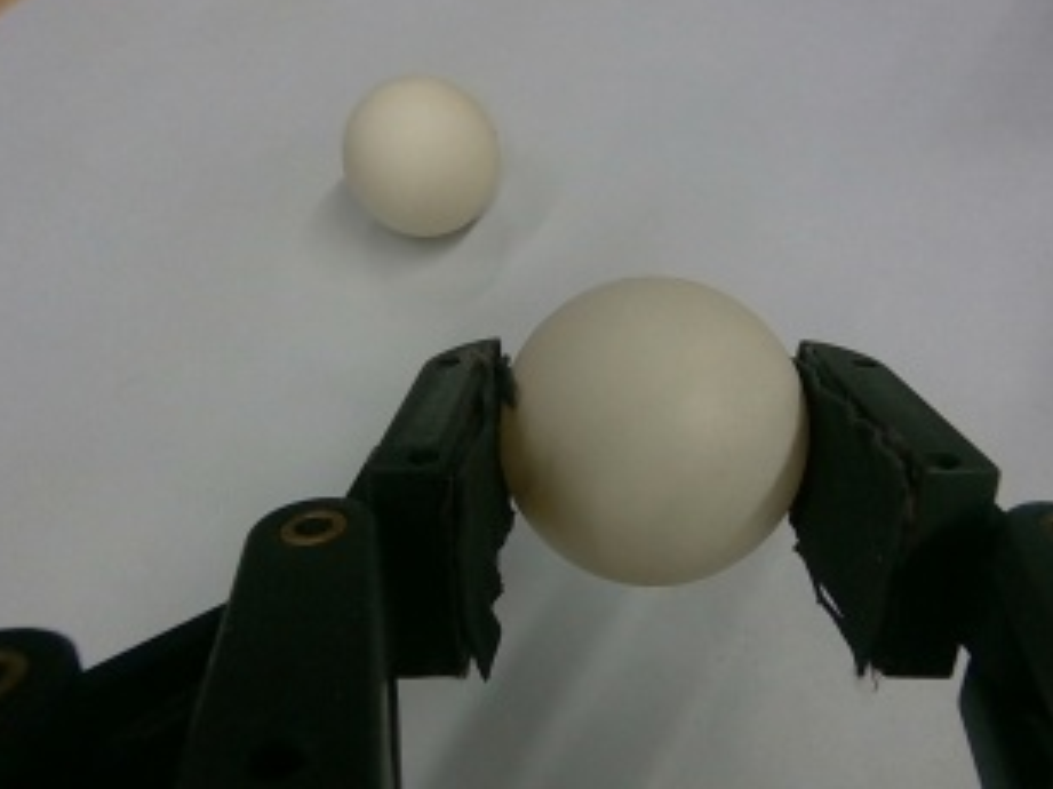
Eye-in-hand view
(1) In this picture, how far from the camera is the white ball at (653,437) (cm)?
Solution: Estimated at 7.4 cm.
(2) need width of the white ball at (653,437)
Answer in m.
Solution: 0.033 m
